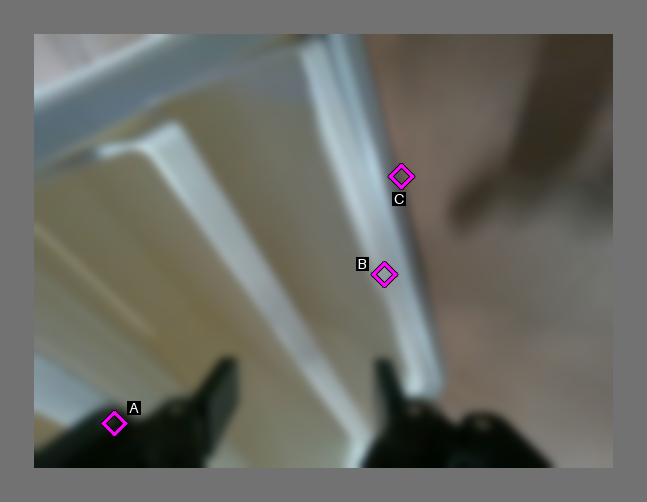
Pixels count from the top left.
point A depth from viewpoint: 0.103 meters
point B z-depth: 0.206 meters
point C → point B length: 0.060 meters
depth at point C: 0.175 meters
